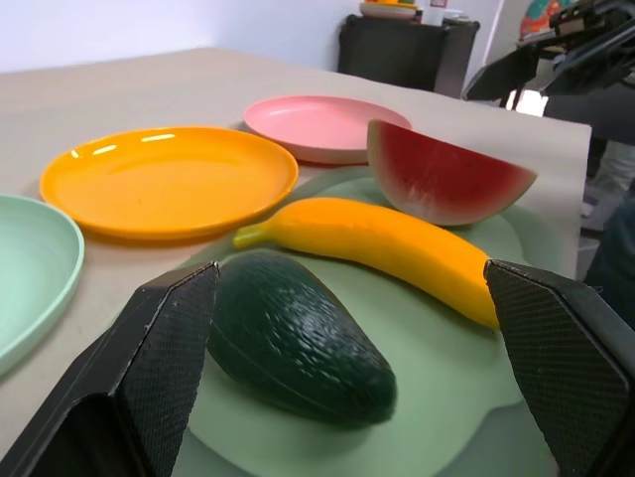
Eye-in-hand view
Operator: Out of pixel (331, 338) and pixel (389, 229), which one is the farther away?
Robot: pixel (389, 229)
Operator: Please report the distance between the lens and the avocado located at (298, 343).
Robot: 5.9 inches
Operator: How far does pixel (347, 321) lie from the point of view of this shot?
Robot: 6.5 inches
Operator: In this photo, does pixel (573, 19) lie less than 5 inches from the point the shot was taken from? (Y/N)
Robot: N
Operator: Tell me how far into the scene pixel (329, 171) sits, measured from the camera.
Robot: 15.2 inches
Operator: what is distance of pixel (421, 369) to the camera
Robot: 7.5 inches
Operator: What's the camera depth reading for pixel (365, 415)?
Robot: 5.9 inches
